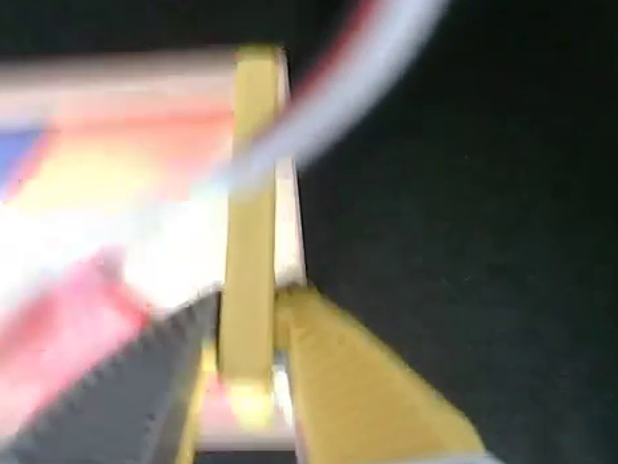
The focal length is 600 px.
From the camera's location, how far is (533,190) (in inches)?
6.75

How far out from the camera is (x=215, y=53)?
0.157 metres

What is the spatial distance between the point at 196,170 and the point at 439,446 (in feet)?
0.363

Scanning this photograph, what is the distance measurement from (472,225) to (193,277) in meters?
0.086

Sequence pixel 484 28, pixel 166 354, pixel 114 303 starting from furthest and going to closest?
1. pixel 114 303
2. pixel 484 28
3. pixel 166 354

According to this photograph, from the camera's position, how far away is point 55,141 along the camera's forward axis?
171 mm

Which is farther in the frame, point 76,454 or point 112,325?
point 112,325

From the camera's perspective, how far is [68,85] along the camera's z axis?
0.535 feet

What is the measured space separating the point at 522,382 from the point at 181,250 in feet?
0.382

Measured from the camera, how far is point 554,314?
0.618 feet

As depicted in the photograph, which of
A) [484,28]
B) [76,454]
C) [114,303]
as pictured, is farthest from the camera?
[114,303]

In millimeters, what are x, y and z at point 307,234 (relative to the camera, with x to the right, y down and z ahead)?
(0, 1, 182)

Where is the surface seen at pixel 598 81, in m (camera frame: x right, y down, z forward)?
(0.074, -0.038, 0.157)

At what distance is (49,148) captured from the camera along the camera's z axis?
171 mm

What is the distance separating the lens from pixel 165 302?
19.2cm

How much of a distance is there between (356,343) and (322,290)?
0.259ft

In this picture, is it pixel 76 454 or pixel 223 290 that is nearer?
pixel 76 454

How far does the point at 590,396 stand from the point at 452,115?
104 mm

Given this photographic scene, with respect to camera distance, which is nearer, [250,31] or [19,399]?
[250,31]

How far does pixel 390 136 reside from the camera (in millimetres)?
167

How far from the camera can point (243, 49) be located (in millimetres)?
157

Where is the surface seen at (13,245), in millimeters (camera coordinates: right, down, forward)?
(-94, 4, 187)
